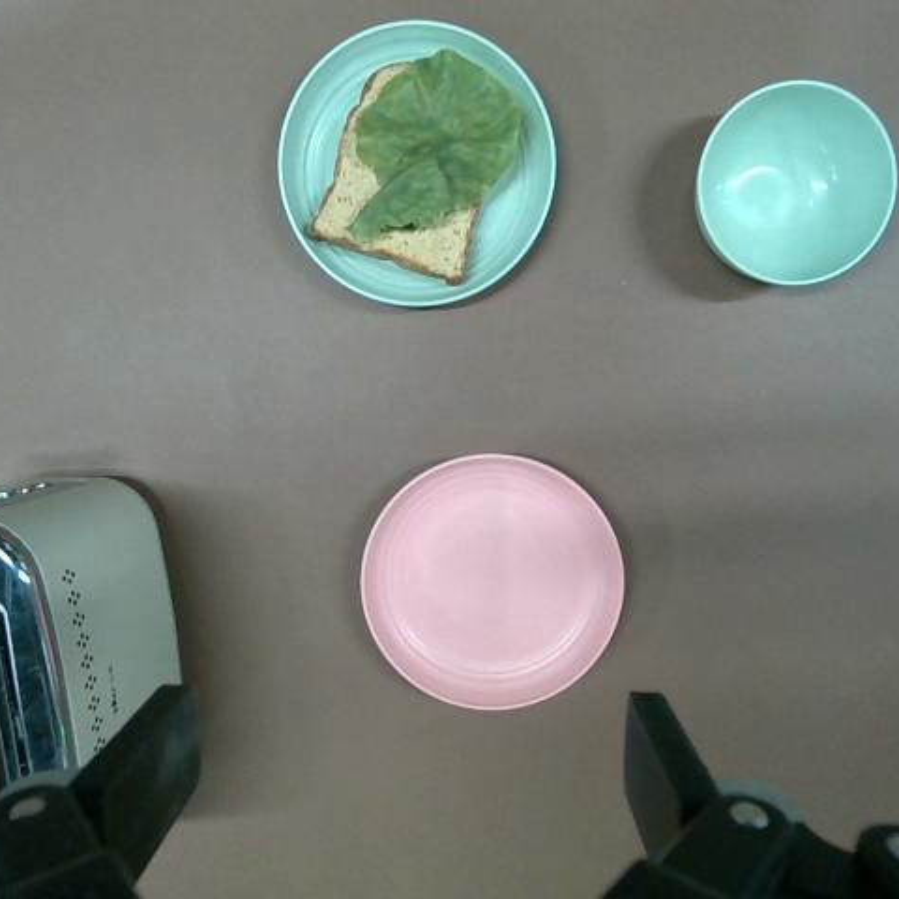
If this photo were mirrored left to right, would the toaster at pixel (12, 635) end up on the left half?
no
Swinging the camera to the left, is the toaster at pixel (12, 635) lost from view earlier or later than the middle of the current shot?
later
